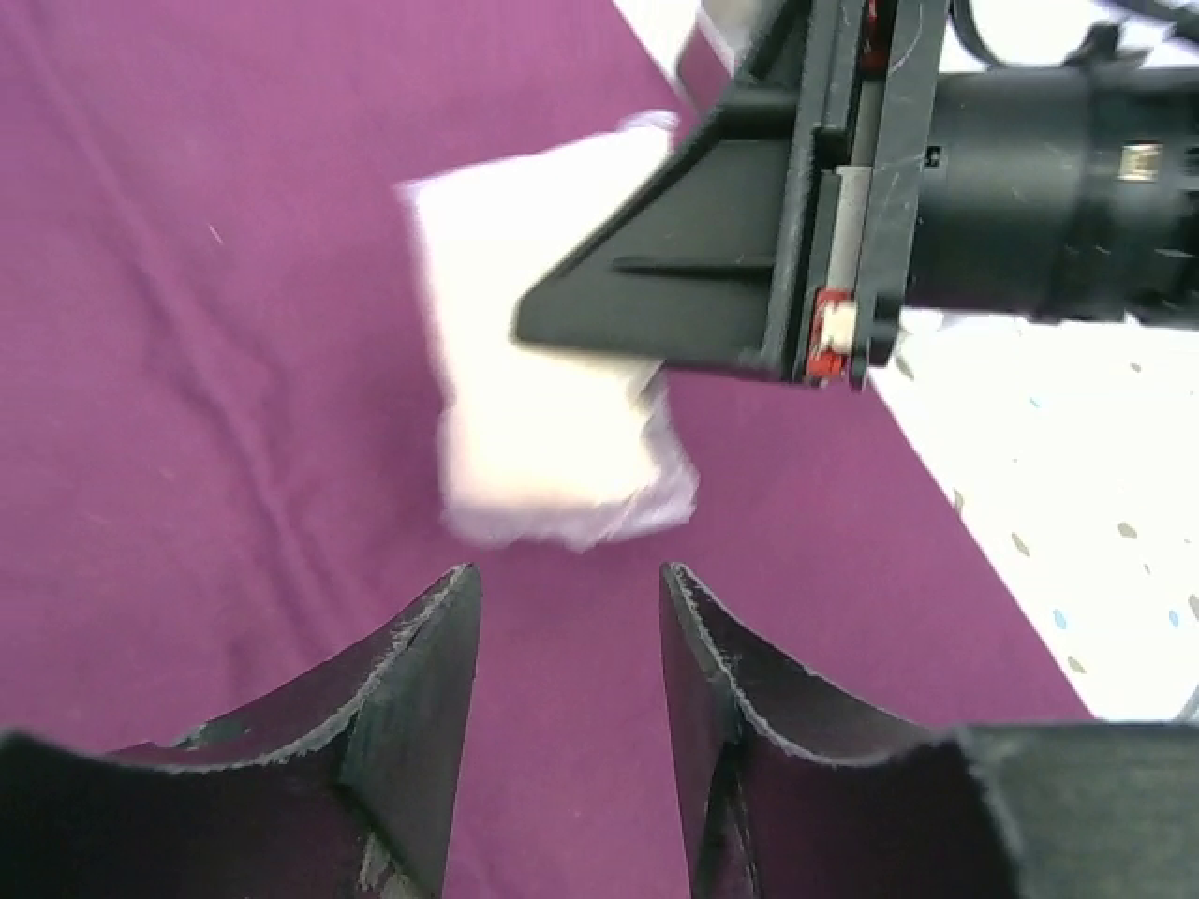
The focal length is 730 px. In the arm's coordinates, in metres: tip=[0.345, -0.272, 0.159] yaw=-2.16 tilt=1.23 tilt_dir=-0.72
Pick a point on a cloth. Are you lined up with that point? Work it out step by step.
Cloth: at (218, 388)
Where the gripper would land if lowered vertically: (451, 650)
Offset right in the image ~ -0.096 m
Offset up in the image ~ 0.093 m
Image right, in the arm's axes = (cos(yaw), sin(yaw)) = (cos(-2.16), sin(-2.16)) = (-0.556, -0.831)
Image up, in the arm's axes = (-sin(yaw), cos(yaw)) = (0.831, -0.556)
Move = offset right * image right + offset up * image up = -0.096 * (-0.556, -0.831) + 0.093 * (0.831, -0.556) = (0.131, 0.028) m
New position = tip + move = (0.345, -0.272) + (0.131, 0.028) = (0.476, -0.244) m
Length of the move = sqrt(0.131**2 + 0.028**2) = 0.134 m
Lined up (within 0.02 m)? 0.134 >= 0.02, so no
